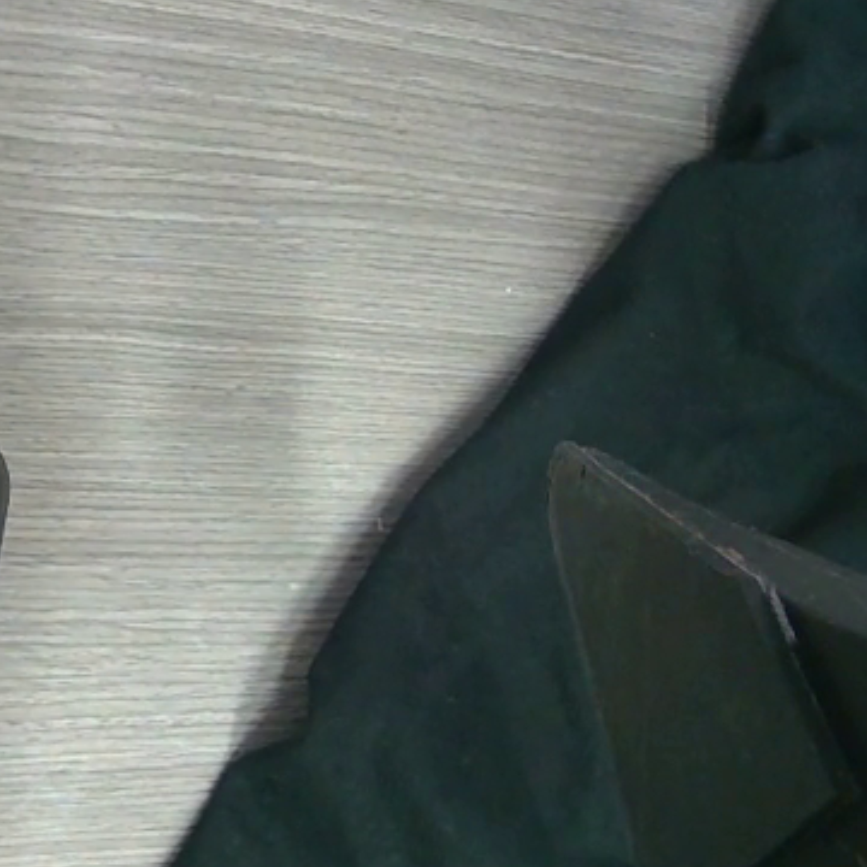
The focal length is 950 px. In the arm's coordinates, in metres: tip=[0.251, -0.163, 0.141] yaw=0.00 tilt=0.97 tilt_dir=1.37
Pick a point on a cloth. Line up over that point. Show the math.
Cloth: pixel (820, 338)
Going straight down, the gripper lands at: (152, 441)
Offset right in the image ≈ 0.212 m
Offset up in the image ≈ 0.033 m
Image right, in the arm's axes = (cos(yaw), sin(yaw)) = (cos(0.00), sin(0.00)) = (1.000, 0.000)
Image up, in the arm's axes = (-sin(yaw), cos(yaw)) = (0.000, 1.000)
Move = offset right × image right + offset up × image up = 0.212 × (1.000, 0.000) + 0.033 × (0.000, 1.000) = (0.212, 0.033) m
New position = tip + move = (0.251, -0.163) + (0.212, 0.033) = (0.463, -0.130) m
Distance to move = √(0.212² + 0.033²) = 0.215 m
Already lined up (within 0.02 m)? 0.215 ≥ 0.02, so no
